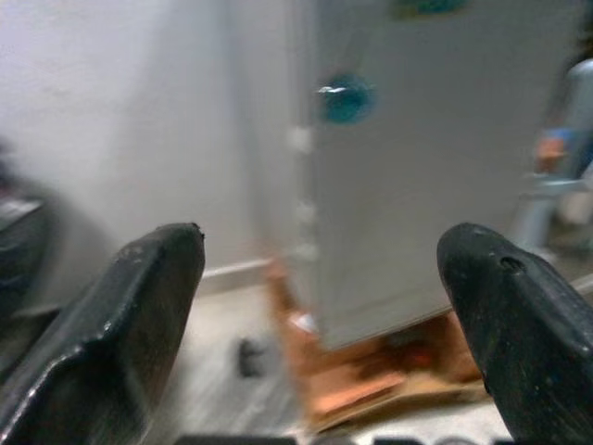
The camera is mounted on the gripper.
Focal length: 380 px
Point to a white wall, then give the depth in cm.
(140, 111), 86 centimetres

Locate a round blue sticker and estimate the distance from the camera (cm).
(345, 98), 47 centimetres

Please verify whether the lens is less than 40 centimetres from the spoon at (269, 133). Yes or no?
no spoon in this image

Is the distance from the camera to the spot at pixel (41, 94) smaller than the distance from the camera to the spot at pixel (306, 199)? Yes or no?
no

